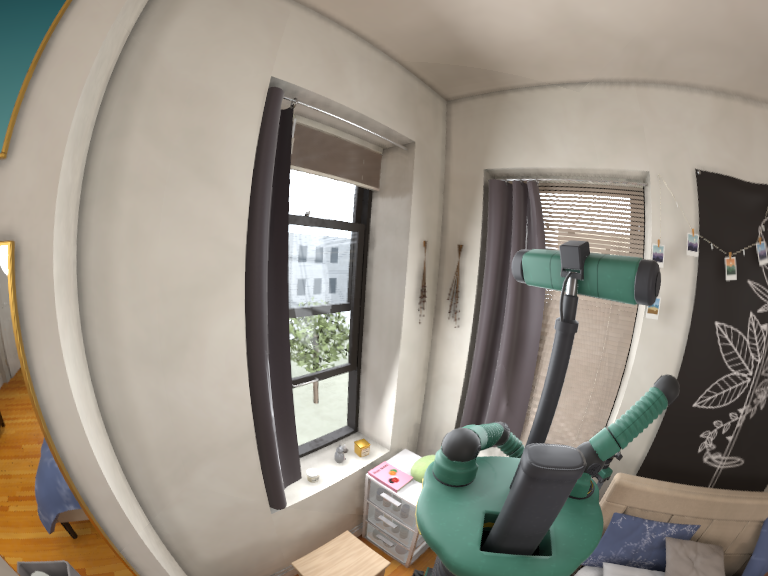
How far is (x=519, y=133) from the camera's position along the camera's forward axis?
1.204 meters

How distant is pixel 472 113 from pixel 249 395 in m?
1.709

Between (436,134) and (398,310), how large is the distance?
0.978m

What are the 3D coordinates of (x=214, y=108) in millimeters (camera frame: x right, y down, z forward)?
(-482, -510, 612)

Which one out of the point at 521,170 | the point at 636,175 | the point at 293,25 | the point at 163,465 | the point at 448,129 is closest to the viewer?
the point at 163,465

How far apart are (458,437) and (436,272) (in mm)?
1013

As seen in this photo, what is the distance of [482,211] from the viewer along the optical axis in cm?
138.8

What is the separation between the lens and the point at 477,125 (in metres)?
1.352

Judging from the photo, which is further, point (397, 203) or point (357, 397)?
point (357, 397)

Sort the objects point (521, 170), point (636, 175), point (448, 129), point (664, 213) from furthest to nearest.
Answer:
point (448, 129) → point (521, 170) → point (636, 175) → point (664, 213)

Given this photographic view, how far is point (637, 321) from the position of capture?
3.253 ft

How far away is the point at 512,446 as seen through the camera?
2.873 ft

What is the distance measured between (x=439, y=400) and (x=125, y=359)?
154.8 centimetres

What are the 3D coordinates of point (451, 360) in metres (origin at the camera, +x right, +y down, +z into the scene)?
(0.376, 0.403, 1.545)

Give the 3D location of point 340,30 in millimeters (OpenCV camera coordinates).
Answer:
(-179, -1057, 845)

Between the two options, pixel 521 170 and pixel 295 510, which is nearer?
pixel 295 510

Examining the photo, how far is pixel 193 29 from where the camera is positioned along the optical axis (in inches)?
18.49

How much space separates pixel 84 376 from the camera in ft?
1.288

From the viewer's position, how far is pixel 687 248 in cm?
69.1

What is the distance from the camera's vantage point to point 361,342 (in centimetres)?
158.4

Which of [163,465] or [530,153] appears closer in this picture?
[163,465]

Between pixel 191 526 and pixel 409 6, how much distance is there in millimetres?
2095

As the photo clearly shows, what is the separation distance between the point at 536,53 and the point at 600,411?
1736 mm
